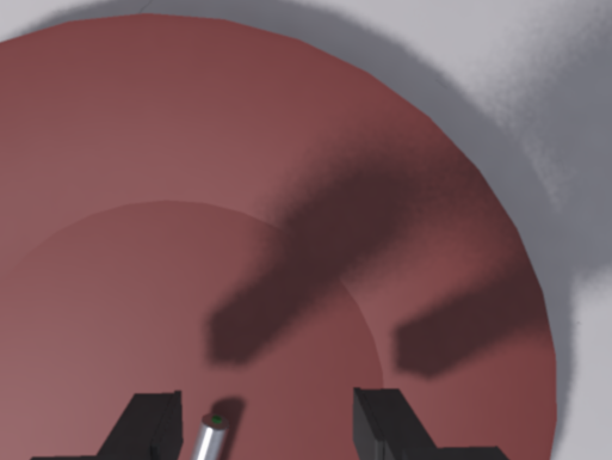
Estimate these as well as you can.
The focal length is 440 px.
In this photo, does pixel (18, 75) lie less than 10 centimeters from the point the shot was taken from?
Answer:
no
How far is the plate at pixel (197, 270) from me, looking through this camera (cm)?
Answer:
~15.3 centimeters
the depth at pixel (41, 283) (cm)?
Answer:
~14.9 centimeters
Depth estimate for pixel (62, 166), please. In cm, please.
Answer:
~14.0 centimeters
